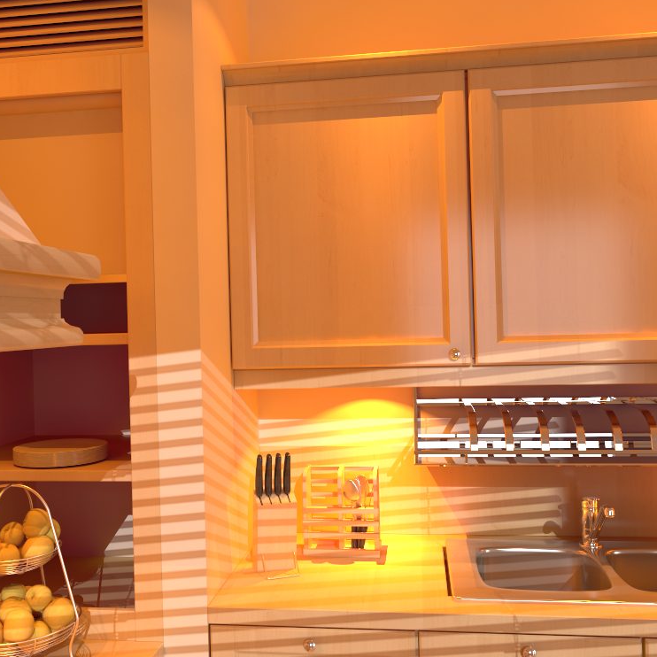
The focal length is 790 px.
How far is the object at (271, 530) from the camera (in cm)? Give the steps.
Edge pixels: (273, 494), (272, 578)
Actual size ≈ 20.9 cm
Size in pixels = sqrt((273 - 272)^2 + (578 - 494)^2) = 84 px
Depth = focal length * actual size / size in pixels = 790 * 20.9 / 84 = 196.6 cm
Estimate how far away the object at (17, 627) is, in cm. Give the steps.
Edge pixels: (17, 608), (17, 642)
Actual size ≈ 6.5 cm
Size in pixels = 642 - 608 = 34 px
Depth = focal length * actual size / size in pixels = 790 * 6.5 / 34 = 151.0 cm
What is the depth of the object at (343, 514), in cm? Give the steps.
Edge pixels: (343, 465), (343, 558)
Actual size ≈ 24.7 cm
Size in pixels = 558 - 465 = 93 px
Depth = focal length * actual size / size in pixels = 790 * 24.7 / 93 = 209.8 cm
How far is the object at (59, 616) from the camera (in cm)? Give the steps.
Edge pixels: (43, 620), (72, 604)
Actual size ≈ 6.8 cm
Size in pixels = sqrt((72 - 43)^2 + (620 - 604)^2) = 33 px
Depth = focal length * actual size / size in pixels = 790 * 6.8 / 33 = 162.8 cm
